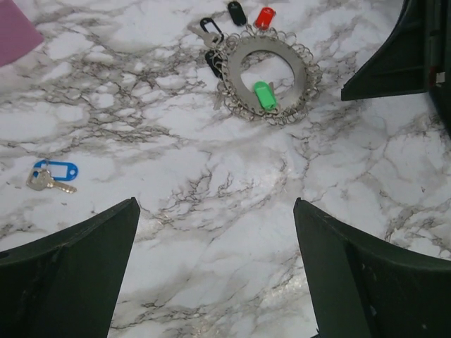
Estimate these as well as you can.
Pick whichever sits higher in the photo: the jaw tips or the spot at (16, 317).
The jaw tips.
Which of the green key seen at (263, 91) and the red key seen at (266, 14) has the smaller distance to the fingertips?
The green key.
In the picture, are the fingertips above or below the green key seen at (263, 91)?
Below.
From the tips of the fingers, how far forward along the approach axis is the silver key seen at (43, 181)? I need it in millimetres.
114 millimetres.
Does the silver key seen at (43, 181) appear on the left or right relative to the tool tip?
Left.
